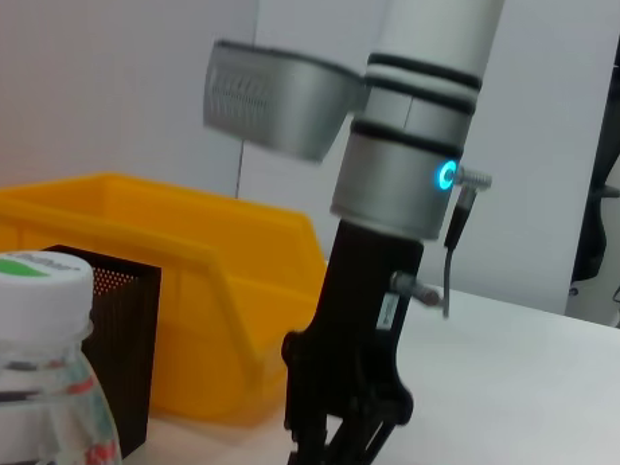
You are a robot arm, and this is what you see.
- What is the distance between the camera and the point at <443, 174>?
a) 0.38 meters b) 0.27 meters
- a)
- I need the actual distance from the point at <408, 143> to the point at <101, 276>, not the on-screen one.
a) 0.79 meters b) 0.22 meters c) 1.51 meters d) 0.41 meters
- b)
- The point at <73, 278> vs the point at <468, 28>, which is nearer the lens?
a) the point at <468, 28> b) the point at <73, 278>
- b)
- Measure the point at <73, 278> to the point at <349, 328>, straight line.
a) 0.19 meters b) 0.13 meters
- a)
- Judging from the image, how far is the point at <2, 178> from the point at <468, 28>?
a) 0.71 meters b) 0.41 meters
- b)
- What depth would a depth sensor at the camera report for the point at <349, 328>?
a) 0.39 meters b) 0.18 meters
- a)
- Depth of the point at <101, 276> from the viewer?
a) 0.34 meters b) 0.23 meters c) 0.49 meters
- c)
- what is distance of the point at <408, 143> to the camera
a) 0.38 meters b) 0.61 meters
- a)
